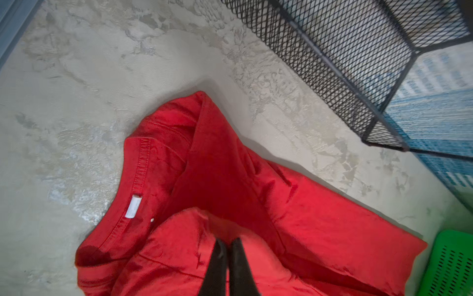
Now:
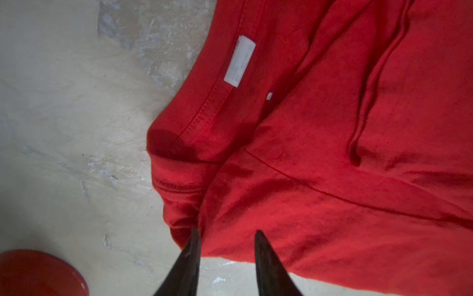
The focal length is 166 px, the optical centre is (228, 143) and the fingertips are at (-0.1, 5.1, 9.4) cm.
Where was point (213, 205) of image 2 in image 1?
[118, 291]
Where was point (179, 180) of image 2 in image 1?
[97, 277]
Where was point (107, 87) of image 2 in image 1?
[50, 226]
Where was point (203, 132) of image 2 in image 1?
[114, 243]
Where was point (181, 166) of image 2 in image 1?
[99, 268]
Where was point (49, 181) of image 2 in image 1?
out of view
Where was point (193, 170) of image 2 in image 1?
[108, 267]
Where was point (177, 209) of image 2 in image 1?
out of view
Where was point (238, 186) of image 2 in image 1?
[134, 277]
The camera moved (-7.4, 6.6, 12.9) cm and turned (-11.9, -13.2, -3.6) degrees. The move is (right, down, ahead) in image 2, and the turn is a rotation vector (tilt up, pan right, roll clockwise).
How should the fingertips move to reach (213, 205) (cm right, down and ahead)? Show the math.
In image 1: (118, 291)
Lens distortion: small
Corrected for the turn = (118, 291) rotated by (11.9, 13.2, 3.6) degrees = (171, 223)
Parallax in x = 171 - 213 = -42 px
Pixels from centre = 171 - 228 = -57 px
Depth = (focal length * move right - pixels from centre * move ahead) / parallax = (166 * (-7.4) - (-57) * 12.9) / (-42) = (-1228.4 - (-735.3)) / (-42) = -493.1 / (-42) = 11.7 cm
Right of the camera ~ -1.1 cm
Down from the camera ~ 4.1 cm
From the fingertips = (right, down, depth) - fingertips = (-1.1, 4.1, 11.7) - (-0.1, 5.1, 9.4) = (-1.0, -1.0, 2.3) cm
Between the fingers? no
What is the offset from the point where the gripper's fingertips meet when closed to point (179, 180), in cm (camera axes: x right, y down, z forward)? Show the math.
In image 1: (97, 277)
Lens distortion: small, but non-square pixels can throw off triangulation
Estimated depth ~ 11.8 cm
Right of the camera = (x - centre x) * depth / focal length = (179 - 228) * 11.8 / 166 = -3.5 cm
Down from the camera = (y - centre y) * depth / focal length = (180 - 143) * 11.8 / 166 = 2.6 cm
From the fingertips = (right, down, depth) - fingertips = (-3.5, 2.6, 11.8) - (-0.1, 5.1, 9.4) = (-3.4, -2.5, 2.4) cm
Between the fingers? no
